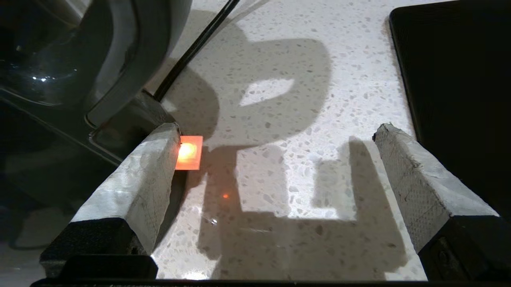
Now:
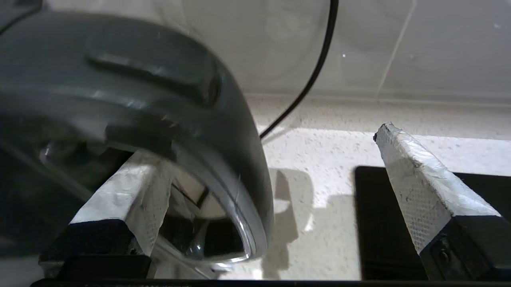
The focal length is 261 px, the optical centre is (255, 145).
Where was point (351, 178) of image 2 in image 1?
[384, 30]
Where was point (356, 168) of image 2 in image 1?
[390, 16]
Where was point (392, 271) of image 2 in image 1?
[474, 143]
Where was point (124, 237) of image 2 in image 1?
on the gripper
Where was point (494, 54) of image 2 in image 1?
out of view
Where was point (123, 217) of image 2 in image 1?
on the gripper
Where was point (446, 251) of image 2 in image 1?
on the gripper
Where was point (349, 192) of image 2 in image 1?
[385, 47]
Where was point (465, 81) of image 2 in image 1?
out of view
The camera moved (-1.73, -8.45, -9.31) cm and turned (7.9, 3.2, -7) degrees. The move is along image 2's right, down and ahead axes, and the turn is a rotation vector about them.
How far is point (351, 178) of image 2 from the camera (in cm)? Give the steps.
In image 1: (384, 30)
Lens distortion: small
With the camera's turn undone = (384, 30) rotated by (-7.9, -3.2, 7) degrees = (371, 87)
Shift in y = 87 − 178 = -91 px
Pixels from centre = 87 − 145 = -58 px
Depth = (focal length × move down − pixels from centre × move ahead) ÷ shift = (261 × (-8.45) − (-58) × (-9.31)) ÷ (-91) = (-2205.45 − 539.98) ÷ (-91) = -2745.43 ÷ (-91) = 30.2 cm
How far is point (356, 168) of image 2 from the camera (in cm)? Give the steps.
In image 1: (390, 16)
Lens distortion: small
With the camera's turn undone = (390, 16) rotated by (-7.9, -3.2, 7) degrees = (377, 76)
Shift in y = 76 − 168 = -92 px
Pixels from centre = 76 − 145 = -69 px
Depth = (focal length × move down − pixels from centre × move ahead) ÷ shift = (261 × (-8.45) − (-69) × (-9.31)) ÷ (-92) = (-2205.45 − 642.39) ÷ (-92) = -2847.84 ÷ (-92) = 31.0 cm
